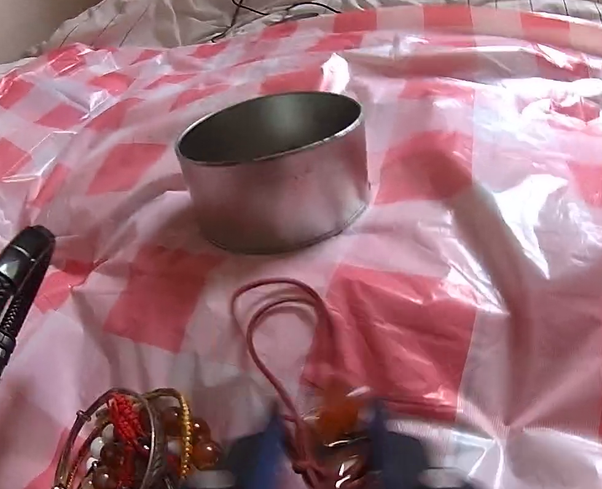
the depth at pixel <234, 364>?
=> About 13.4 cm
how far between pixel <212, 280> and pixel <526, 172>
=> About 16.3 cm
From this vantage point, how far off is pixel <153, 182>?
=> About 24.8 cm
